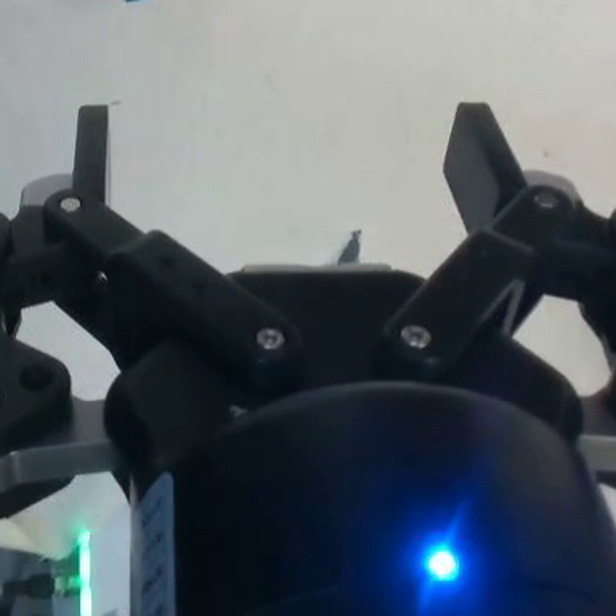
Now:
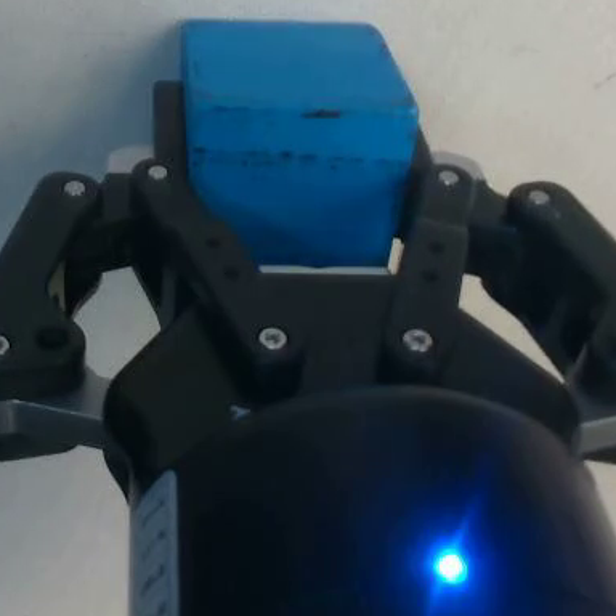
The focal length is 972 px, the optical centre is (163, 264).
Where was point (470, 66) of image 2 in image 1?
out of view
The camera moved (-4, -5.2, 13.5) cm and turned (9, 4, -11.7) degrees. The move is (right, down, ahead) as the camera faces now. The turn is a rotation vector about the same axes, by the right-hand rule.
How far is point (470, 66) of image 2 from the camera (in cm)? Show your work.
Match in image 1: out of view, so can't triangulate
Depth by eye: about 26.0 cm
